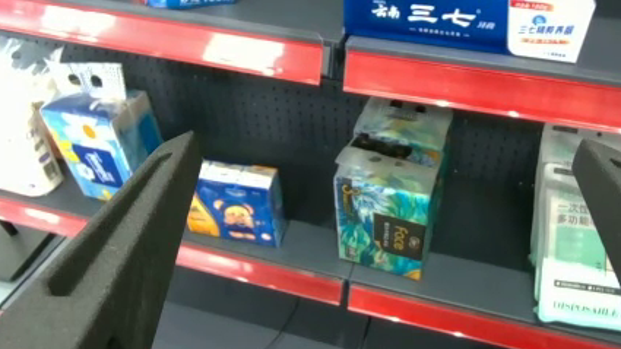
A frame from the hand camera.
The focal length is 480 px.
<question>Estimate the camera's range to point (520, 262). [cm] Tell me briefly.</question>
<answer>I'd estimate 74.9 cm.</answer>
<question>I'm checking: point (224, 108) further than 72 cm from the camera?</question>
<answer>yes</answer>
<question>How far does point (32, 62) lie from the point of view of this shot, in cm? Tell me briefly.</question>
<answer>Around 86.2 cm.</answer>
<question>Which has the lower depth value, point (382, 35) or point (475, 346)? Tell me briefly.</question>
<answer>Closer: point (382, 35)</answer>
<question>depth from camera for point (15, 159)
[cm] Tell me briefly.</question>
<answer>Maybe 87.3 cm.</answer>
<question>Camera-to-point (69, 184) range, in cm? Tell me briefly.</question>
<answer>Estimated at 92.2 cm.</answer>
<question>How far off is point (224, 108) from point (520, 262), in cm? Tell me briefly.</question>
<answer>Around 62.2 cm, point to point.</answer>
